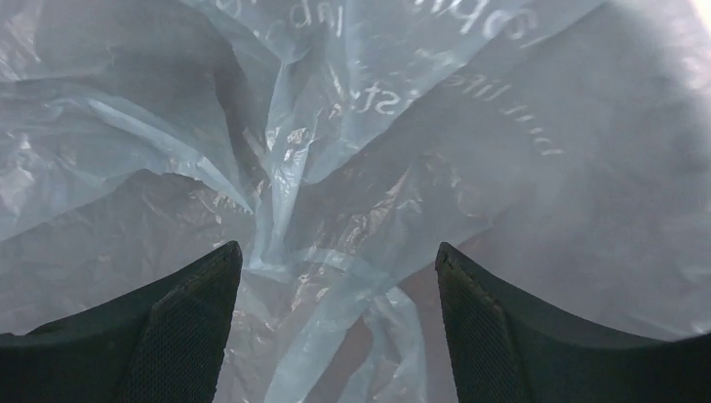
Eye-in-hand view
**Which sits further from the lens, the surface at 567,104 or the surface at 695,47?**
The surface at 567,104

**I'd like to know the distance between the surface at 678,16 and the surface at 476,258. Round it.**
13 cm

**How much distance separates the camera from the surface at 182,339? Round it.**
10 cm

